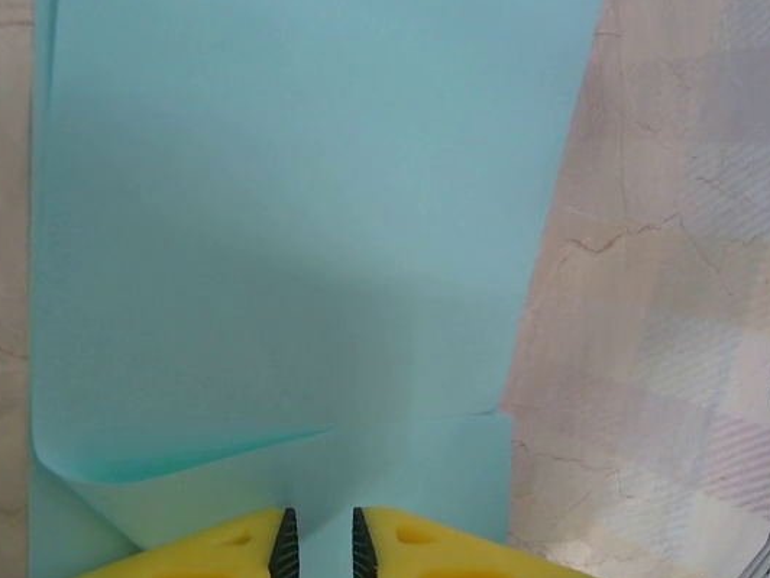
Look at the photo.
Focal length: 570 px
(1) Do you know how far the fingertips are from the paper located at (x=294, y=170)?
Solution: That's about 58 mm.
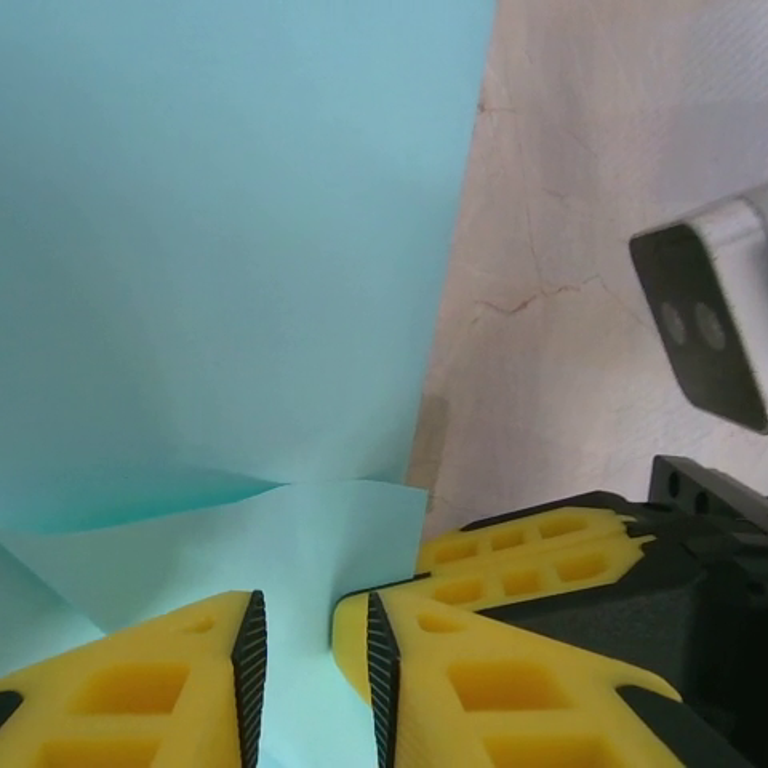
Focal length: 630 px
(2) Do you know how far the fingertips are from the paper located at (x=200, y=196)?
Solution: That's about 67 mm.
